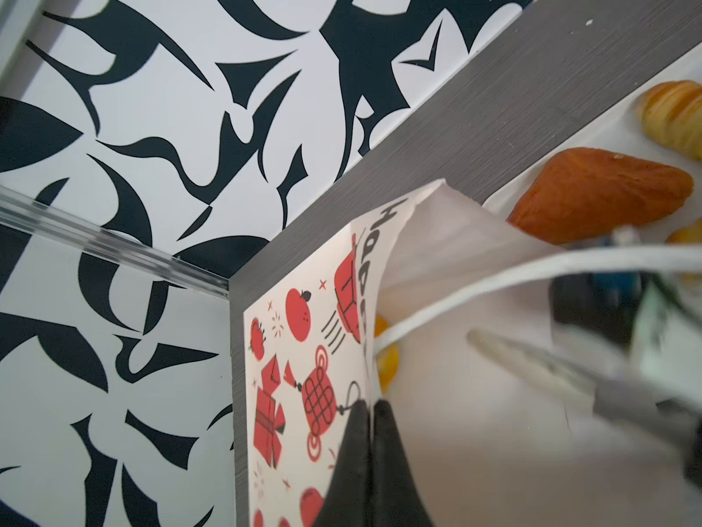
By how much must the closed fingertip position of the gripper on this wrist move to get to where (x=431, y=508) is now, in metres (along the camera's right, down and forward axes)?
(0.041, 0.081, 0.071)

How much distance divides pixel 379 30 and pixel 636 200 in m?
0.393

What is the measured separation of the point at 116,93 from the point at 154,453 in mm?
469

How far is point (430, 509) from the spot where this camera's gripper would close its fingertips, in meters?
0.114

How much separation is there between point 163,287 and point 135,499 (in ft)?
1.043

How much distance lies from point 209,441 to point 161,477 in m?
0.078

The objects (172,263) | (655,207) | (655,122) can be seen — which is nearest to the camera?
(655,207)

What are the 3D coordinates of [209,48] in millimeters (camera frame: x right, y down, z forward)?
(-189, -271, 396)

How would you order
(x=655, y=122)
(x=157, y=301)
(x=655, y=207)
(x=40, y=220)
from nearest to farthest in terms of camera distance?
(x=655, y=207) < (x=655, y=122) < (x=40, y=220) < (x=157, y=301)

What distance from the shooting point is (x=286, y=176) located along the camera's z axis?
1.821 feet

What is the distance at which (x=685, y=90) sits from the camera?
23.5 cm

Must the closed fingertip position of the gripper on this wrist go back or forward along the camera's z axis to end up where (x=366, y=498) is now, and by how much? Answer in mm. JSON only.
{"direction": "back", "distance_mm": 31}

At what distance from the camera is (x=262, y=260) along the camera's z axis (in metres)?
0.603

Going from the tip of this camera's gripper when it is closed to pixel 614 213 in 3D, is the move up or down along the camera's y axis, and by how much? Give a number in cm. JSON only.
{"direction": "up", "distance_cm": 8.7}

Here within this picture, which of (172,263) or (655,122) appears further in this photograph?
(172,263)

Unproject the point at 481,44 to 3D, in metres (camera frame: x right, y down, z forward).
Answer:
(0.220, -0.346, 0.470)

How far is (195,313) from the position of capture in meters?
0.621

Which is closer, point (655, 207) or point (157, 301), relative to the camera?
point (655, 207)

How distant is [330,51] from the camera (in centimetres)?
43.1

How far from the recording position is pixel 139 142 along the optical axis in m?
0.453

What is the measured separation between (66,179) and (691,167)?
0.764 meters

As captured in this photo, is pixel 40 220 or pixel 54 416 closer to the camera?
pixel 54 416

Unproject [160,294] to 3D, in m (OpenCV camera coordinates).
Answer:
(-0.361, 0.054, 0.586)

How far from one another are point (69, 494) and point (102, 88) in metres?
0.462

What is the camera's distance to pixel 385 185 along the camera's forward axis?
46.4 centimetres

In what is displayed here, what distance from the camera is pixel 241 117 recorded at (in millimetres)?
467

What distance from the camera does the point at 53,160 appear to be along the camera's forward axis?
1.444 ft
